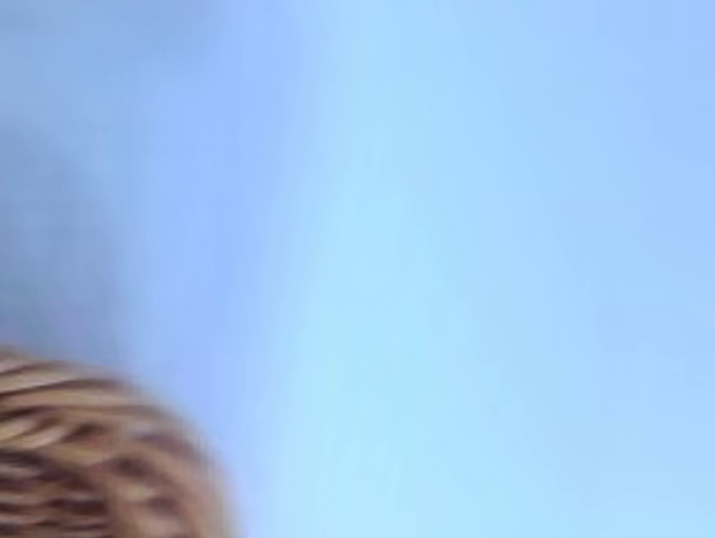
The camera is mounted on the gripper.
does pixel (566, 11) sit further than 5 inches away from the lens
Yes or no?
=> Yes.
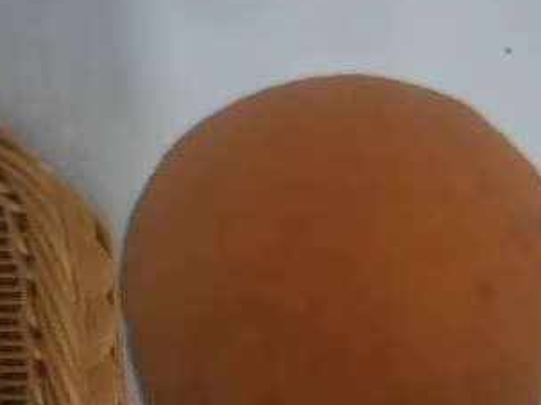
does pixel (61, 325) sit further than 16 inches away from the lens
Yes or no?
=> No.
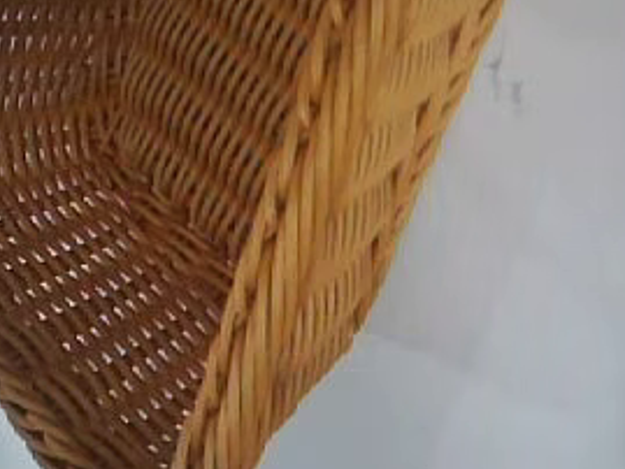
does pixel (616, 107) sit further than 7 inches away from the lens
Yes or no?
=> Yes.
